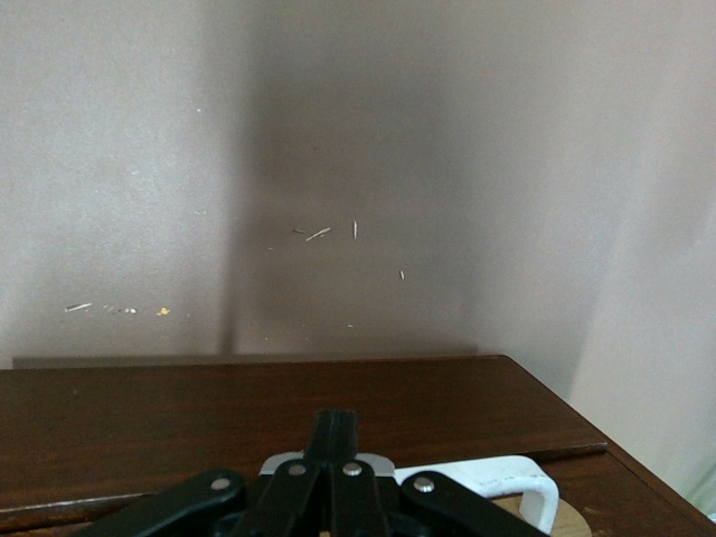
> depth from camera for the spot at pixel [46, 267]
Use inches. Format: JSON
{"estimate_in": 9.2}
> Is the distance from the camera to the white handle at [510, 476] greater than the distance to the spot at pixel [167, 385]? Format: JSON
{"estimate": false}
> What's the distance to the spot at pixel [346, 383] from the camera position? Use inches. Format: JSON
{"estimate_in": 10.6}
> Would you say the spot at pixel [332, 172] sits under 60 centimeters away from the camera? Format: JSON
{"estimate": true}
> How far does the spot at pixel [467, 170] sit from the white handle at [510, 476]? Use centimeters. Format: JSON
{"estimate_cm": 19.3}
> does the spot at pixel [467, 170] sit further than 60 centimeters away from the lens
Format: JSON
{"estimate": false}
